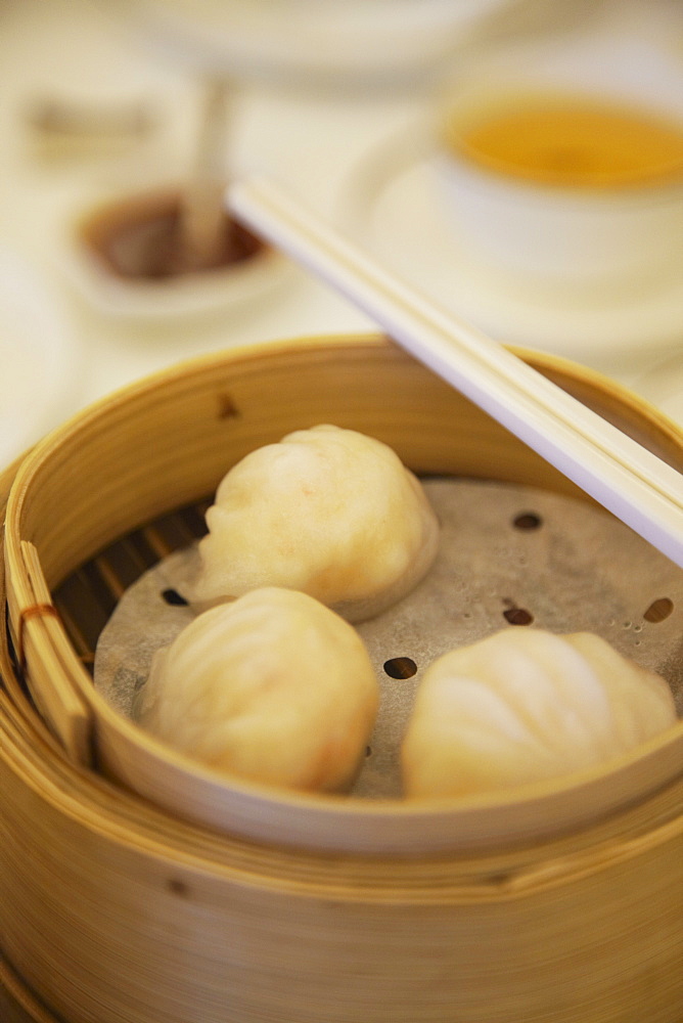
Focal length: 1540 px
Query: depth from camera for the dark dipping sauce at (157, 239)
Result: 57.6 cm
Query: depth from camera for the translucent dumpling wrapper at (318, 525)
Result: 33.0 cm
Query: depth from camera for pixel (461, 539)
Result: 36.1 cm
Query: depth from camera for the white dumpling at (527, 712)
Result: 28.4 cm
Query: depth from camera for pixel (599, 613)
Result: 34.0 cm
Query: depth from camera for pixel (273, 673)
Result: 29.0 cm
